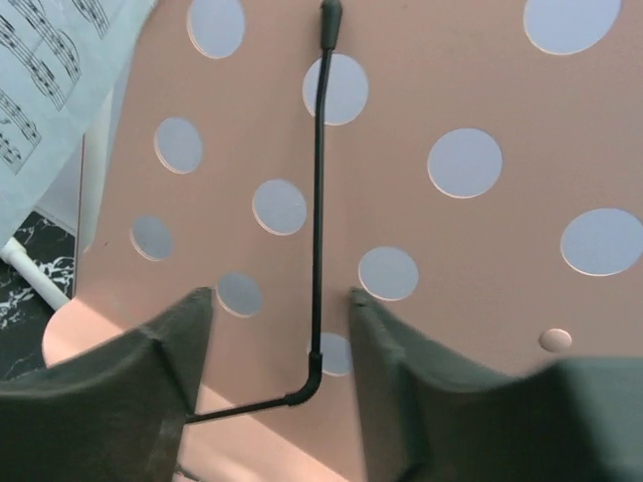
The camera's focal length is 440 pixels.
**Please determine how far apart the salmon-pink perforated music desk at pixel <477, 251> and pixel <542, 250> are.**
0.7 in

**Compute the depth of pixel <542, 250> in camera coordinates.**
5.0 in

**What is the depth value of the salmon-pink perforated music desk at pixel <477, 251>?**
5.3 in

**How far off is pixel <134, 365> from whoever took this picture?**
3.1 in

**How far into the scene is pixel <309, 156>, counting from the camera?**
5.5 in

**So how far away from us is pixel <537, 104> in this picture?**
4.6 in

